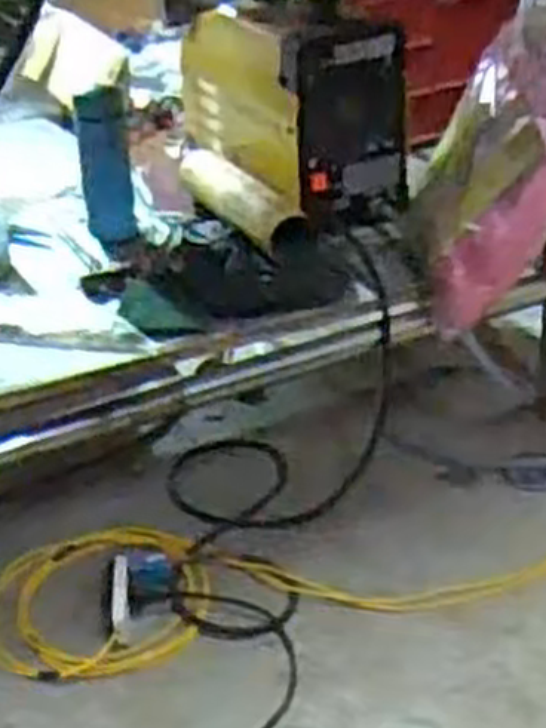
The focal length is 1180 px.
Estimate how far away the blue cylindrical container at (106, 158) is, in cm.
156.5
